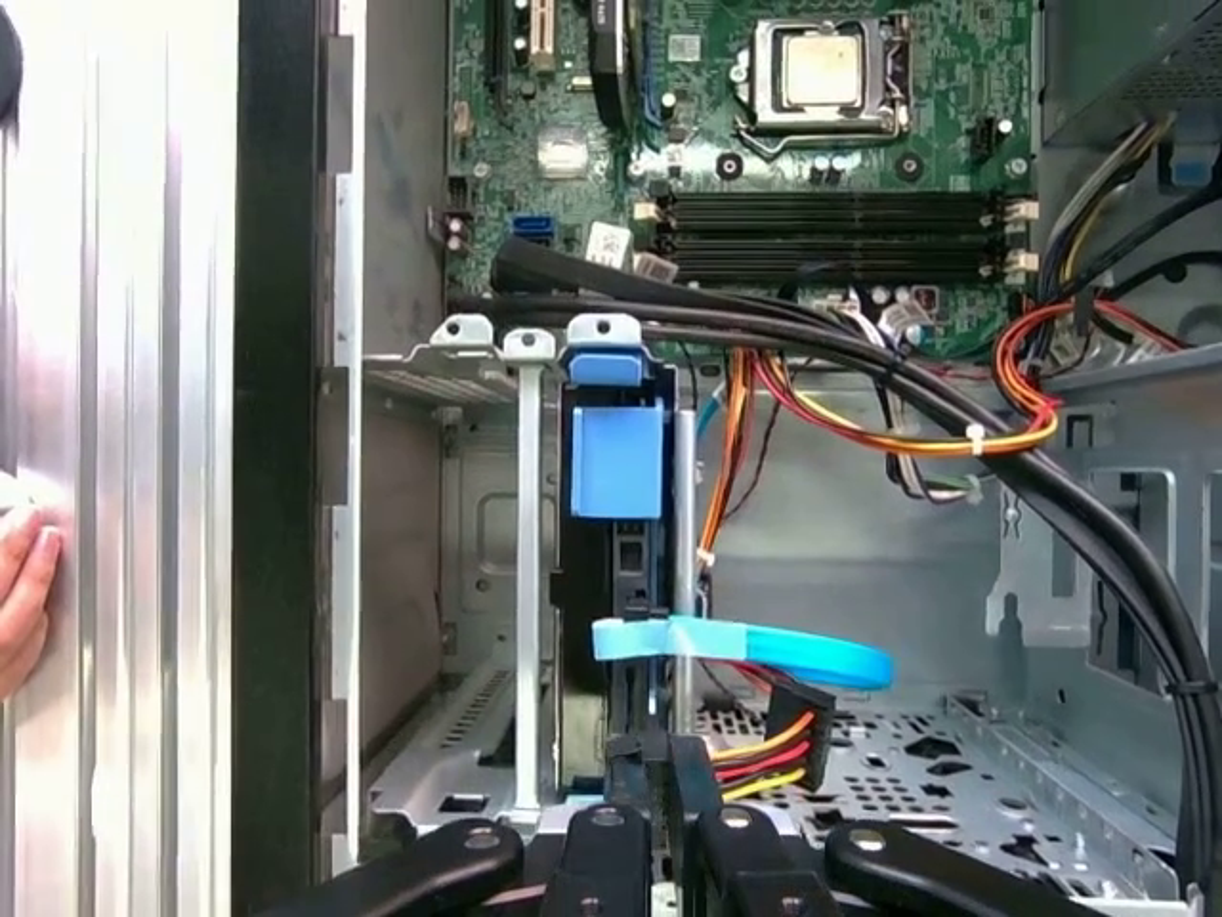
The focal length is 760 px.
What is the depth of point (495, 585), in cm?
33.5
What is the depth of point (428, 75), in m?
0.30
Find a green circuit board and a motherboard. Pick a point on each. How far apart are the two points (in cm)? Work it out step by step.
Green circuit board: at (969, 56), depth ≈ 31.3 cm
Motherboard: at (753, 144), depth ≈ 31.5 cm
Offset across the image ≈ 9.8 cm
Depth offset = 31.5 − 31.3 = 0.2 cm
Straight-line distance = √(offset across the image² + depth offset²) = √(9.8² + 0.2²) = 9.8 cm
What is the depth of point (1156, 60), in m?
0.25
